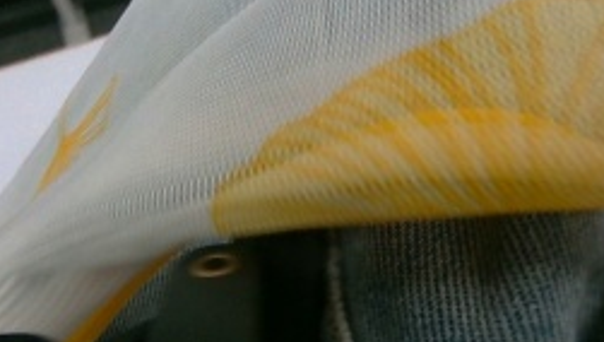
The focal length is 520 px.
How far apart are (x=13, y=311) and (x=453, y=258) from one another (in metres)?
0.069

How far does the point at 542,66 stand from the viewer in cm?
6.1

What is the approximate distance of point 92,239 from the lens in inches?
3.26

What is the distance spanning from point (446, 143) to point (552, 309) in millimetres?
28

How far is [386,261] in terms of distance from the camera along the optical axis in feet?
0.244

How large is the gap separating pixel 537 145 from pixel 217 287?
44mm

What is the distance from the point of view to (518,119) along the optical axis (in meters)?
0.060

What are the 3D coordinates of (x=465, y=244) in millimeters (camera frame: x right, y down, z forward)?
(23, 10, 70)

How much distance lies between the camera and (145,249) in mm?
81

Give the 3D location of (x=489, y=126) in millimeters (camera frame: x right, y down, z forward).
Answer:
(22, -5, 60)

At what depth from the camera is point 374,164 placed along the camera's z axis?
6.4cm

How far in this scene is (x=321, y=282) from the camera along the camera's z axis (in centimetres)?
7.9

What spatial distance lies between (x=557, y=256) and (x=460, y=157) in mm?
22

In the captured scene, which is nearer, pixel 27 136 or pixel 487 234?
pixel 487 234

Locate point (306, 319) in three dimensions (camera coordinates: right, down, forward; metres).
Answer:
(0.001, 0.022, 0.078)

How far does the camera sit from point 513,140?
59 mm

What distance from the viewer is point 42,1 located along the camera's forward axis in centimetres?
176.2

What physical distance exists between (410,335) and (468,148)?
0.027 m

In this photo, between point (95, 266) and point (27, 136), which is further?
point (27, 136)
